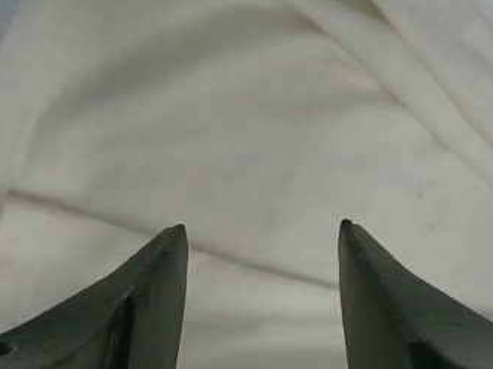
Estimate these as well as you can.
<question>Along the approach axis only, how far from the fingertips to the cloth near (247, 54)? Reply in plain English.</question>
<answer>To be level with the cloth near (247, 54), the gripper must still advance 11.0 cm.</answer>
